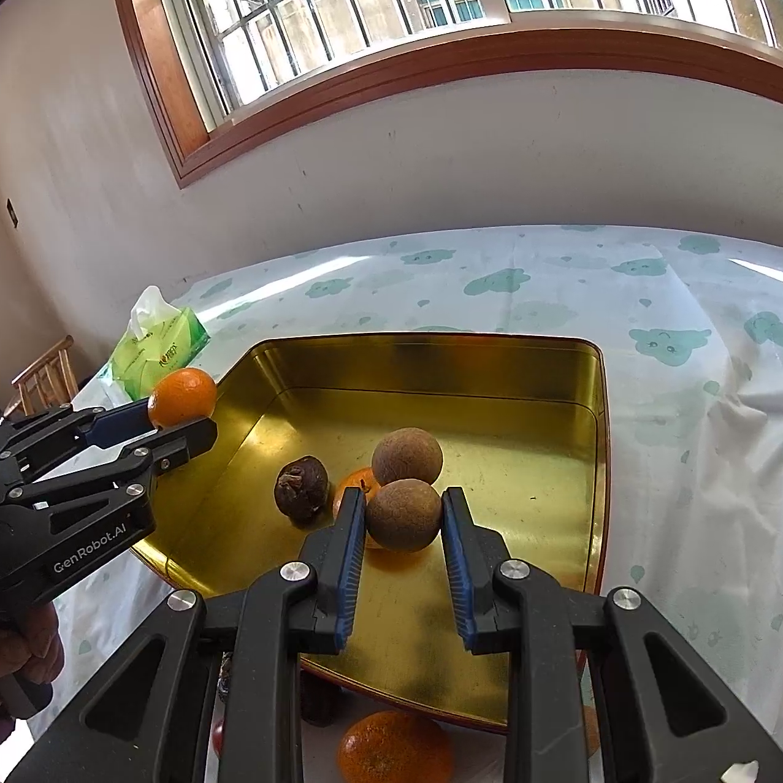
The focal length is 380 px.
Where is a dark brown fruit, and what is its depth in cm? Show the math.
Pixel: (299, 490)
Edge pixels: (282, 468), (323, 509)
Size in the image = sqrt((323 - 282)**2 + (509 - 468)**2) = 58 px
Real size ~ 3.2 cm
Depth = focal length * real size / size in the image = 380 * 3.2 / 58 = 21.0 cm
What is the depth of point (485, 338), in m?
0.200
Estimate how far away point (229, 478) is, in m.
0.240
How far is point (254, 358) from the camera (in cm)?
26.5
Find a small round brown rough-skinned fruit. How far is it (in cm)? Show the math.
Pixel: (408, 452)
Edge pixels: (372, 456), (442, 455)
Size in the image = sqrt((442 - 372)**2 + (456 - 455)**2) = 70 px
Real size ~ 2.4 cm
Depth = focal length * real size / size in the image = 380 * 2.4 / 70 = 13.0 cm
